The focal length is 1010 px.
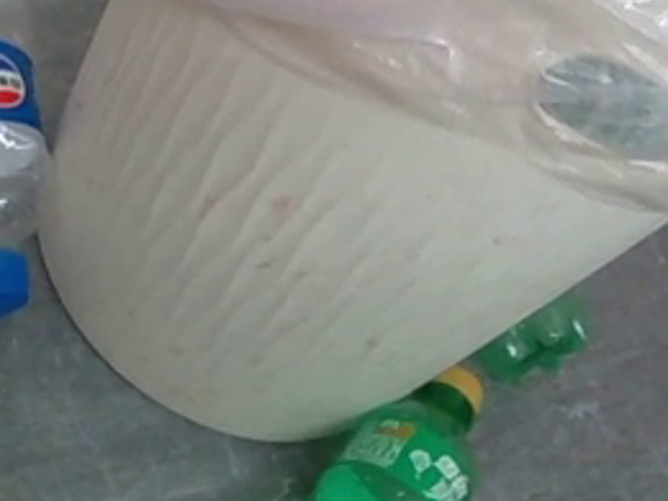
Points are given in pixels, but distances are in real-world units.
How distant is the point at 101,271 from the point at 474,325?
15.2 cm

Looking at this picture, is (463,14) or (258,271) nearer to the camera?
(463,14)

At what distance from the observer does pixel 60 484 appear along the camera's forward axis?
1.361ft

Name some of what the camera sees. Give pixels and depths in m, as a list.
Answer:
- cream bin (299, 211): 0.336 m

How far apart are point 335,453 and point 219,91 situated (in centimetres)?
22.3

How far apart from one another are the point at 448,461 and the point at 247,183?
0.555 ft

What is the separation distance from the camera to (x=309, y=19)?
269 millimetres

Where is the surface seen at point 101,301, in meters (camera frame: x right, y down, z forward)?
(-0.096, 0.020, 0.428)

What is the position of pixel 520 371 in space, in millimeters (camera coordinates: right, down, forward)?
(103, 65, 560)

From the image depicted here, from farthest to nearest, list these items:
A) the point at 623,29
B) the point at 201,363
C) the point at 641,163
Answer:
the point at 201,363
the point at 641,163
the point at 623,29

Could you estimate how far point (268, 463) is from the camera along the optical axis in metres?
0.47

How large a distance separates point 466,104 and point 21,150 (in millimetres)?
226

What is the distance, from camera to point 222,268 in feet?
1.22

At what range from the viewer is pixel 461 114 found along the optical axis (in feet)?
0.91

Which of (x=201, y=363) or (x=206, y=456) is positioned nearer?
(x=201, y=363)

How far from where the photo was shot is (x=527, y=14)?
0.24 meters

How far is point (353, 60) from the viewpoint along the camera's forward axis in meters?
0.28

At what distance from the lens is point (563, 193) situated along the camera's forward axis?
30.5 centimetres
